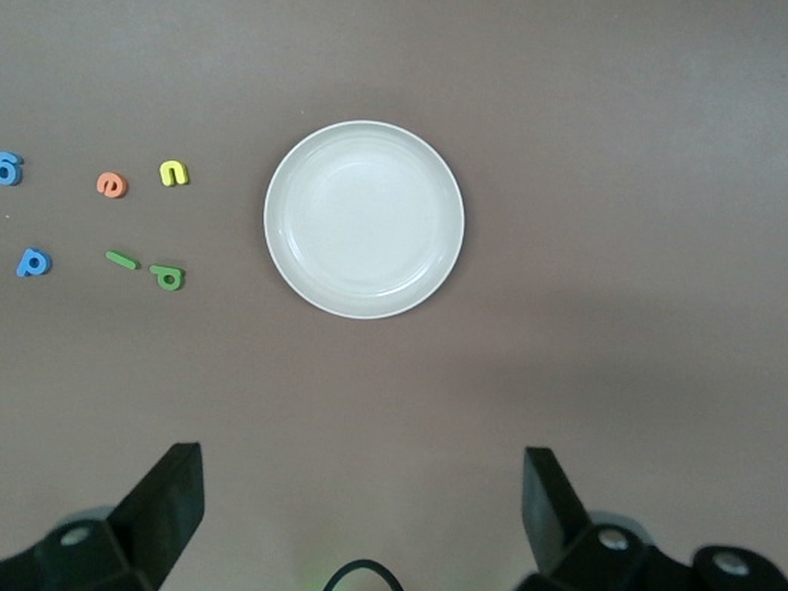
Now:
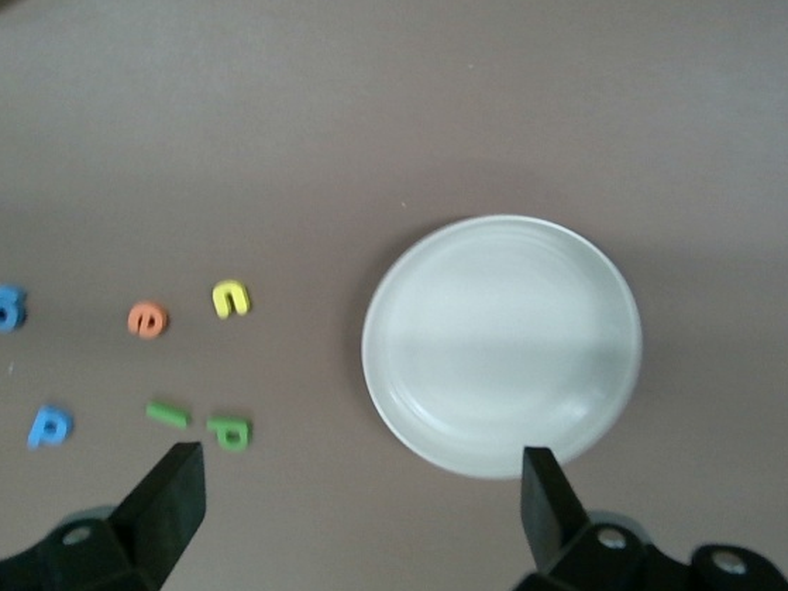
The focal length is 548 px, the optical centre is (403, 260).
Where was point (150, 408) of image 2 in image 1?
[109, 253]
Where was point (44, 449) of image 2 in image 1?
[29, 279]
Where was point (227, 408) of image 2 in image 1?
[166, 257]
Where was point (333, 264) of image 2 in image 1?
[249, 152]
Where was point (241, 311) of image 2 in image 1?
[180, 183]
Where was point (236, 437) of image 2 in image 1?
[171, 280]
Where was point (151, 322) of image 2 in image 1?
[114, 186]
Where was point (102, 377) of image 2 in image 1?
[75, 226]
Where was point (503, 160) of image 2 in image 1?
[374, 84]
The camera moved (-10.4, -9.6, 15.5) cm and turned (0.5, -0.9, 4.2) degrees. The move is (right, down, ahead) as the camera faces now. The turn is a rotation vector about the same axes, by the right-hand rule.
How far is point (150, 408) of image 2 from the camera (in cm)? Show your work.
Match in image 1: (109, 253)
Lens distortion: small
Without the rotation = (109, 253) rotated by (-0.5, 0.9, -4.2) degrees = (120, 279)
Disparity in y = 279 - 408 = -129 px
Pixels from centre = 279 - 260 = 19 px
Depth = (focal length * move down - pixels from centre * move ahead) / disparity = (548 * (-9.6) - 19 * 15.5) / (-129) = (-5260.8 - 294.5) / (-129) = -5555.3 / (-129) = 43.1 cm
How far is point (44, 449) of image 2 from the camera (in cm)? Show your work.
Match in image 1: (29, 279)
Lens distortion: small
Without the rotation = (29, 279) rotated by (-0.5, 0.9, -4.2) degrees = (44, 310)
Disparity in y = 310 - 449 = -139 px
Pixels from centre = 310 - 260 = 50 px
Depth = (focal length * move down - pixels from centre * move ahead) / disparity = (548 * (-9.6) - 50 * 15.5) / (-139) = (-5260.8 - 775) / (-139) = -6035.8 / (-139) = 43.4 cm
